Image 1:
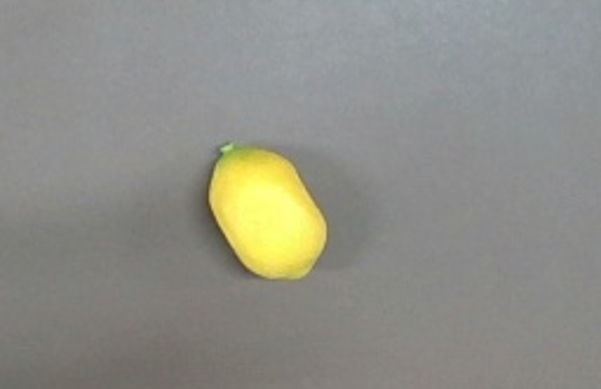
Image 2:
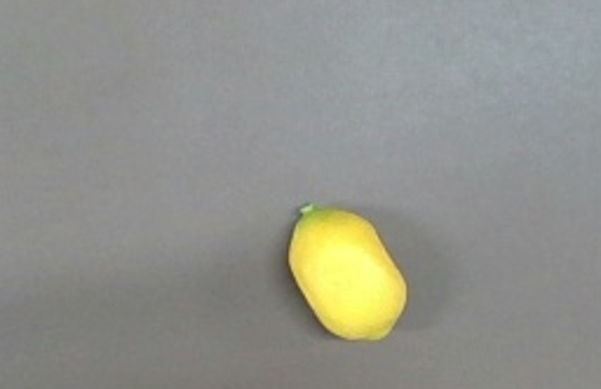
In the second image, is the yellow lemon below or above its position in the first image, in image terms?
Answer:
below
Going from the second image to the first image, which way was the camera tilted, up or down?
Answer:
down
